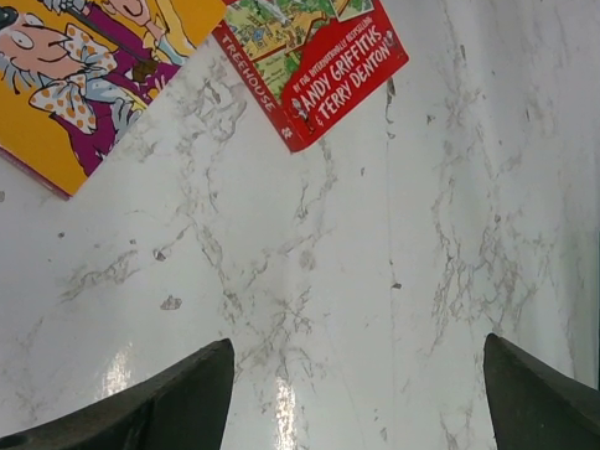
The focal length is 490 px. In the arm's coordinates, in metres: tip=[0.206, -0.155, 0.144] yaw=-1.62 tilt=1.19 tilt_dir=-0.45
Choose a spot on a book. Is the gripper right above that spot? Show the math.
Book: at (310, 52)
Going straight down, the gripper lands at: (172, 354)
Offset right in the image ≈ 0.066 m
Offset up in the image ≈ 0.186 m
Image right, in the arm's axes = (cos(yaw), sin(yaw)) = (cos(-1.62), sin(-1.62)) = (-0.049, -0.999)
Image up, in the arm's axes = (-sin(yaw), cos(yaw)) = (0.999, -0.049)
Move = offset right × image right + offset up × image up = 0.066 × (-0.049, -0.999) + 0.186 × (0.999, -0.049) = (0.183, -0.075) m
Target = tip + move = (0.206, -0.155) + (0.183, -0.075) = (0.389, -0.230) m
Distance to move = √(0.183² + (-0.075)²) = 0.198 m
Lined up (within 0.02 m)? 0.198 ≥ 0.02, so no
